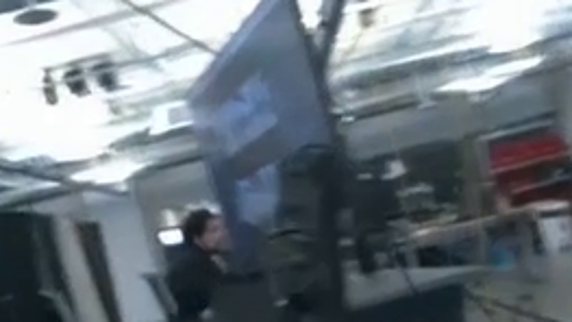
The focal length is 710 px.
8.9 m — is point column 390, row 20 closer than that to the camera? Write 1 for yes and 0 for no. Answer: 1
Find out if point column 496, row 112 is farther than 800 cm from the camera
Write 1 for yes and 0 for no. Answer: 0
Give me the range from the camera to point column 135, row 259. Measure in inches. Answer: roughly 187.8 in
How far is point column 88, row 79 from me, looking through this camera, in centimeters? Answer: roughly 477.7 cm
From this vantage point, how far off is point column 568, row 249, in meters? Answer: roughly 4.600 m
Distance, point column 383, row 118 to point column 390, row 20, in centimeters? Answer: roughly 65.1 cm
